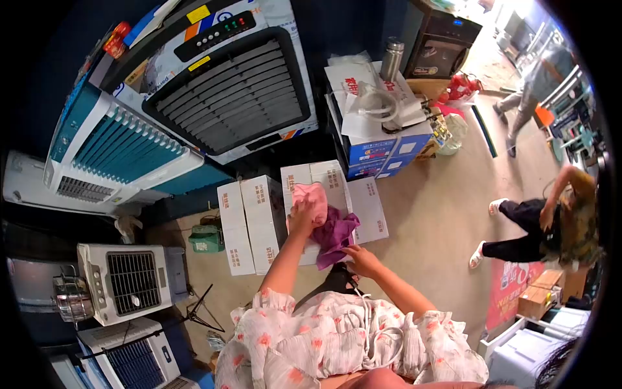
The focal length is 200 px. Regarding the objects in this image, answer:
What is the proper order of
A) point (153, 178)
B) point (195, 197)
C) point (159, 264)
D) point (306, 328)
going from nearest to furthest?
point (306, 328) → point (153, 178) → point (159, 264) → point (195, 197)

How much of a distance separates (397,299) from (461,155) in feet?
4.84

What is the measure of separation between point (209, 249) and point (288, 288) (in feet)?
3.91

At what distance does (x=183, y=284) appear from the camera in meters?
1.36

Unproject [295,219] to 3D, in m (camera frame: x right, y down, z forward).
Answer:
(-0.038, 0.049, 0.592)

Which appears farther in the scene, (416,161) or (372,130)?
(416,161)

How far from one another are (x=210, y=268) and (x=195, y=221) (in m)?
0.43

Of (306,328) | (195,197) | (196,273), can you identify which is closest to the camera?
(306,328)

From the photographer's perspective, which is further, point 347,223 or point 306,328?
point 347,223

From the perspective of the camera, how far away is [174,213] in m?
1.58

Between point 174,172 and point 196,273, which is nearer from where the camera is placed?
point 174,172

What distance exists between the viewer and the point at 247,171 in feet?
4.63

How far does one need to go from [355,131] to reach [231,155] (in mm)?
653

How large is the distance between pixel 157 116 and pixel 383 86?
931 millimetres

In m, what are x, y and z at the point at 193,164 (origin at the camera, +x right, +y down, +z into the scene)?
(-0.627, -0.211, 0.942)

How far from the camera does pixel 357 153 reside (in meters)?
0.77

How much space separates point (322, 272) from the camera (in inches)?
45.14

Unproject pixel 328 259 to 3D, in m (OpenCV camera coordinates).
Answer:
(0.064, 0.181, 0.628)

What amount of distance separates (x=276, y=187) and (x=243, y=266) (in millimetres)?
352

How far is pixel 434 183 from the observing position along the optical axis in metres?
1.25

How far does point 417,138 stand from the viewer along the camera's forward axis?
705 mm

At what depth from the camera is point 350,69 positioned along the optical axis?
77.6cm

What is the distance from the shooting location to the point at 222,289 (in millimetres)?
1490
